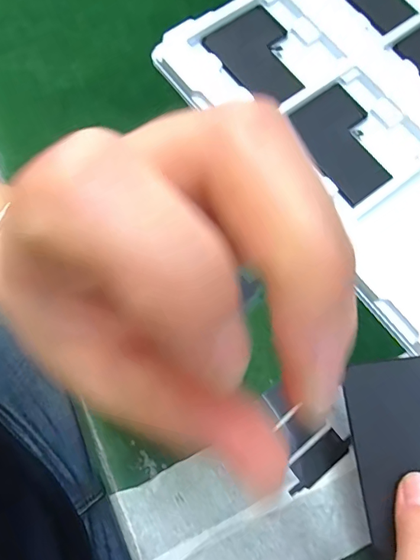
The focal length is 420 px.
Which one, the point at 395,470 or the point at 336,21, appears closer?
the point at 395,470

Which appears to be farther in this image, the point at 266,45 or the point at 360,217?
the point at 266,45

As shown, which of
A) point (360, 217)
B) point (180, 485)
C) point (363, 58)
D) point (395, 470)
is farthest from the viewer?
point (363, 58)

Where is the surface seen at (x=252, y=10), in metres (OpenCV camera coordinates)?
(0.037, -0.230, 0.357)

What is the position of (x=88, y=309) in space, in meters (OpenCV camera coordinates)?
(-0.026, 0.007, 0.091)

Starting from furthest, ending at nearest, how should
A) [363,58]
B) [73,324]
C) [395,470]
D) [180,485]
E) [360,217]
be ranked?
[363,58] > [360,217] > [180,485] > [395,470] > [73,324]

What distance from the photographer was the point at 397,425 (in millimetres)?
210

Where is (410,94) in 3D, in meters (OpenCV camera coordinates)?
(0.162, -0.150, 0.338)

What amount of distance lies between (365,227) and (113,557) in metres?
0.424

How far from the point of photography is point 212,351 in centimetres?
6.4

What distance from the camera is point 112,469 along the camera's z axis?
26.3cm

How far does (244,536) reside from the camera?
0.845 ft

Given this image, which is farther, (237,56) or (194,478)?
(237,56)

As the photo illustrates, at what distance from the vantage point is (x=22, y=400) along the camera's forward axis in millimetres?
478

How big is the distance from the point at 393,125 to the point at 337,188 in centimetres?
7.7

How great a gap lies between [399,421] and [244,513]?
11.7 cm

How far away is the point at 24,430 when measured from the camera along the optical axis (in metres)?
0.460

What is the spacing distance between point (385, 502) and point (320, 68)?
12.38 inches

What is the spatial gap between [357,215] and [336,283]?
0.262 m

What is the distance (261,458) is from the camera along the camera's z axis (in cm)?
7.9

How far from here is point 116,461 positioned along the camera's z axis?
0.264m

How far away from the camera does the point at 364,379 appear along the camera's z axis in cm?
22.1

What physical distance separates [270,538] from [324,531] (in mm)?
34
